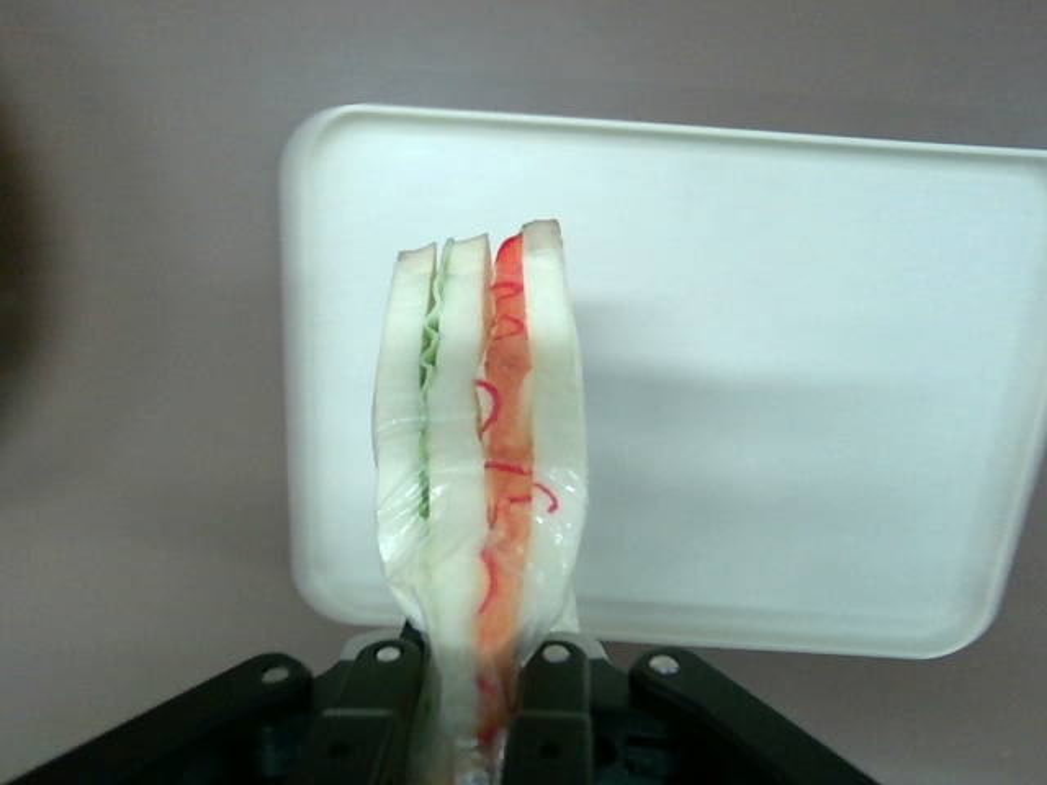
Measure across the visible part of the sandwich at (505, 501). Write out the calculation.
Physical span: about 4.3 cm
Endpoints: (375, 506), (586, 499)
Span in the image = sqrt((586 - 375)^2 + (506 - 499)^2) = 211 px
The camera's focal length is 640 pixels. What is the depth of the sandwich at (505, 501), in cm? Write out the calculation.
Distance from the camera = focal length * physical span / span in the image = 640 * 4.3 / 211 = 13.0 cm
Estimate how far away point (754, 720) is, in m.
0.097
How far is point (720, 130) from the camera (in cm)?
29.6
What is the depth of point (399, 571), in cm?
12.5
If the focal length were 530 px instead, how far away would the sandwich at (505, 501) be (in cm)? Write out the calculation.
Distance from the camera = focal length * physical span / span in the image = 530 * 4.3 / 211 = 10.8 cm
